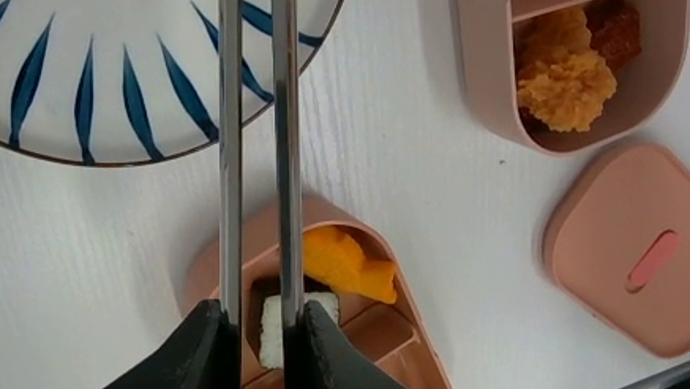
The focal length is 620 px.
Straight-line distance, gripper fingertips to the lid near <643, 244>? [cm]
about 34.5 cm
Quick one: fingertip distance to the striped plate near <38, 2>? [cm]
about 16.0 cm
